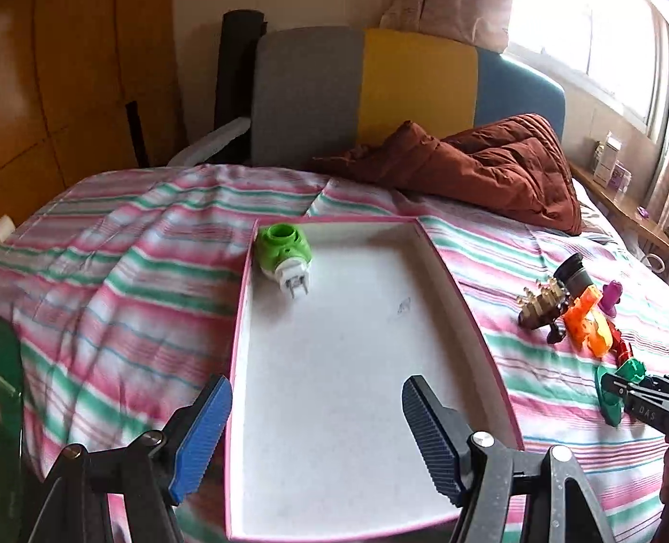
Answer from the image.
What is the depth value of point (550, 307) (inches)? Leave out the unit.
9.0
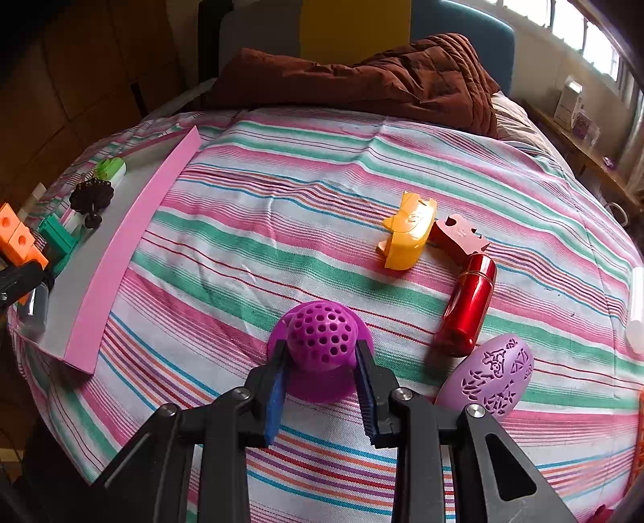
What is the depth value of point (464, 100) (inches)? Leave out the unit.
9.9
